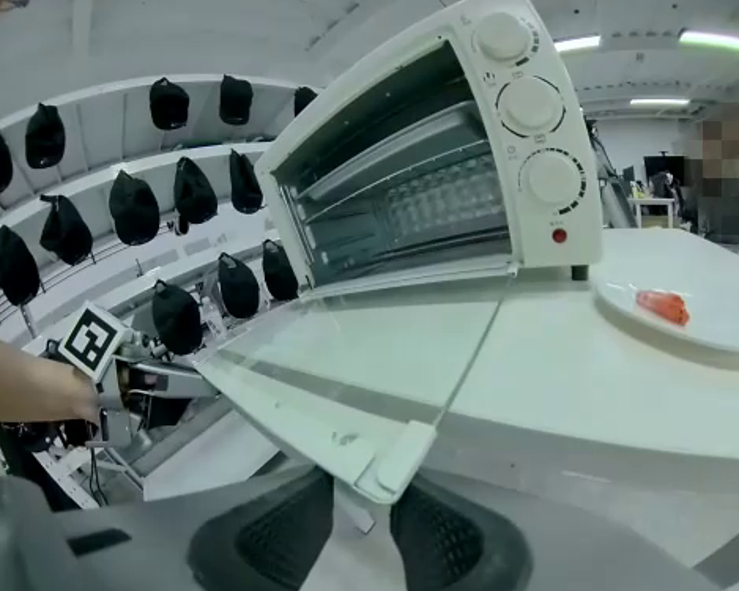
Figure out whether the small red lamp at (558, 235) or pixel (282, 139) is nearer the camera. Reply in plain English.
The small red lamp at (558, 235), by the look of it.
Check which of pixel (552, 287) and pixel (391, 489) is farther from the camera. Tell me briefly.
pixel (552, 287)
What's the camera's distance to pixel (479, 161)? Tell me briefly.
Roughly 388mm.
